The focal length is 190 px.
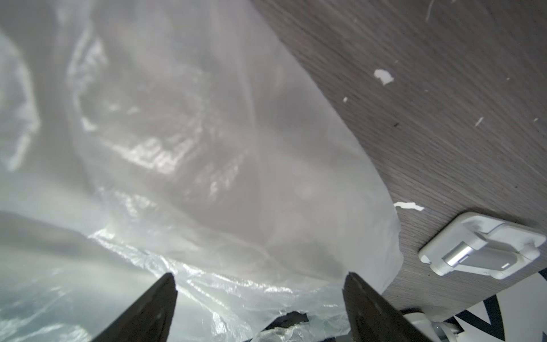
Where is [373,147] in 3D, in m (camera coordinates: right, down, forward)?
(0.074, -0.015, 0.128)

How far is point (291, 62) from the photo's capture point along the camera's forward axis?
96mm

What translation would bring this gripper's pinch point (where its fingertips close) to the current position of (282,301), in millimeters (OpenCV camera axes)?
(21, 84, 119)

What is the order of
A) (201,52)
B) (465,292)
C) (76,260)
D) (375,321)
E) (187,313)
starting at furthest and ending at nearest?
1. (465,292)
2. (187,313)
3. (76,260)
4. (201,52)
5. (375,321)

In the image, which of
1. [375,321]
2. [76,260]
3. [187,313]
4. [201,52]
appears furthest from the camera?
[187,313]

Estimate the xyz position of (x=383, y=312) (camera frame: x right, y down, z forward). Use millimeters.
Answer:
(43, 47, 69)

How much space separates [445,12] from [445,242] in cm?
18.0

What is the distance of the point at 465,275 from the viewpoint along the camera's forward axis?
23.2 cm

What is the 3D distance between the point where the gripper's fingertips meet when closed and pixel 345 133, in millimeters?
93

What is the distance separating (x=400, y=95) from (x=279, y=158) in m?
0.08

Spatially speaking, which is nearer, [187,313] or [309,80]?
[309,80]

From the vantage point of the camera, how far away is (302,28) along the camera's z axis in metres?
0.09

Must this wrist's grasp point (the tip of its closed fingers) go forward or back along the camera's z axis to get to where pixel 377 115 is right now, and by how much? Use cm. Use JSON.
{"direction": "forward", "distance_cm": 2.1}

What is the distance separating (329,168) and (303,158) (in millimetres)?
21

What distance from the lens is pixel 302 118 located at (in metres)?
0.11

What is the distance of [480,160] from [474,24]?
0.310 ft

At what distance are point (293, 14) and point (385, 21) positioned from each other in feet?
0.15

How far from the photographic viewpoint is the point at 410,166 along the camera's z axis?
13.9cm

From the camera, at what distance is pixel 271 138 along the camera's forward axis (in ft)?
0.38

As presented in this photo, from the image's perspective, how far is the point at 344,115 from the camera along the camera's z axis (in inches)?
4.49

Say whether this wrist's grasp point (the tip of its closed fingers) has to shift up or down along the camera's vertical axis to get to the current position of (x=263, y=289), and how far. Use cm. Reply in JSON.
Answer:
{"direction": "down", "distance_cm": 6.2}

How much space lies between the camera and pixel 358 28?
92 mm

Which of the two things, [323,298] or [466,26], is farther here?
[323,298]

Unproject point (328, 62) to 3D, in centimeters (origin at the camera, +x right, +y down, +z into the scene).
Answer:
(3.4, -5.2, 9.8)

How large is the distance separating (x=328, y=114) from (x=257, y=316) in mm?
232

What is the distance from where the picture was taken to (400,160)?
0.14 m

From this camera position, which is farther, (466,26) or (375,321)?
(466,26)
